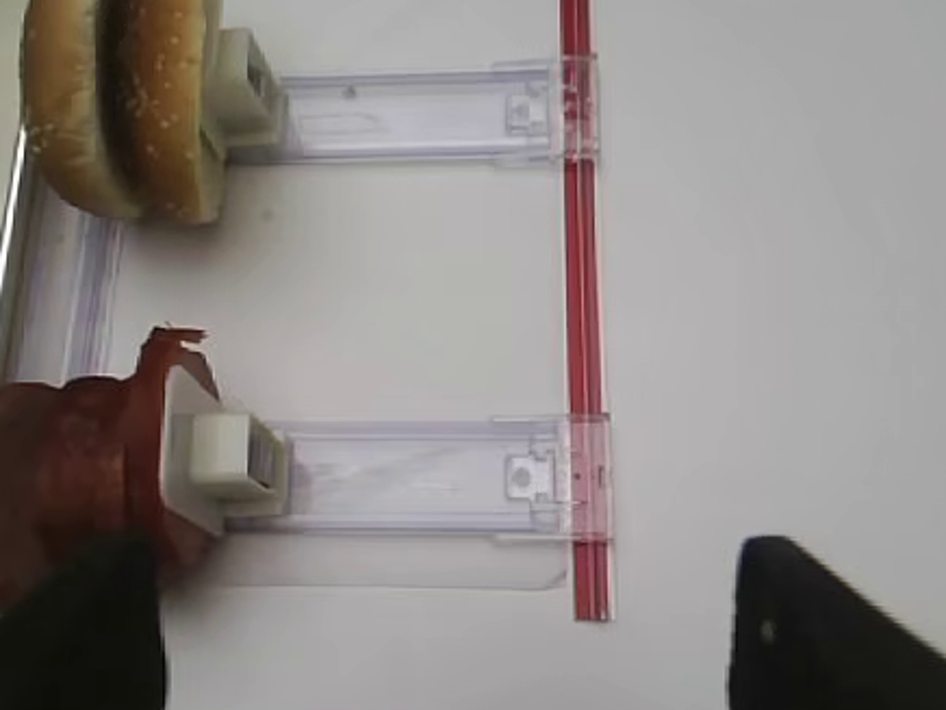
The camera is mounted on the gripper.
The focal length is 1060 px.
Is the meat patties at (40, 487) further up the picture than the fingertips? yes
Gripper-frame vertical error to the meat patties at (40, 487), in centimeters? 6.8 cm down
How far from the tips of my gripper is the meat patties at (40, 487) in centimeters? approx 19.2 cm
